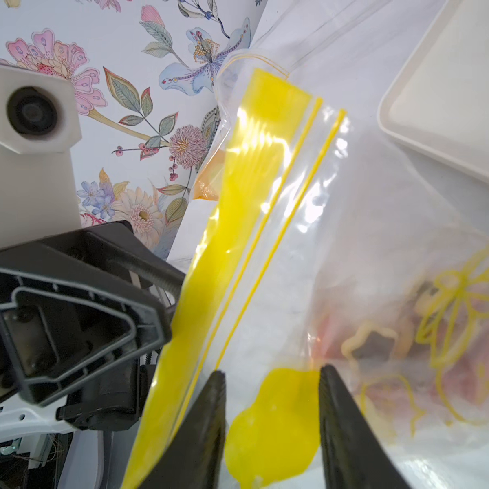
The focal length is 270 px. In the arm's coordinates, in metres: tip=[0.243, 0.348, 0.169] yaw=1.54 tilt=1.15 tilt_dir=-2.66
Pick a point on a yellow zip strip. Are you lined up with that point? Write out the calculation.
Yellow zip strip: at (318, 102)
Going straight down, the gripper lands at: (435, 387)
Offset right in the picture ≈ 0.048 m, after correcting for the viewing angle (in raw pixels, the point is left of the landing spot)
Offset up in the picture ≈ 0.070 m
Picture right, in the arm's axes = (cos(yaw), sin(yaw)) = (cos(1.54), sin(1.54)) = (0.031, 1.000)
Picture up, in the arm's axes = (-sin(yaw), cos(yaw)) = (-1.000, 0.031)
Move = offset right × picture right + offset up × picture up = 0.048 × (0.031, 1.000) + 0.070 × (-1.000, 0.031) = (-0.069, 0.050) m
Goal = tip + move = (0.243, 0.348) + (-0.069, 0.050) = (0.174, 0.398) m
Length of the move = √((-0.069)² + 0.050²) = 0.085 m
Lined up (within 0.02 m)? 0.085 ≥ 0.02, so no
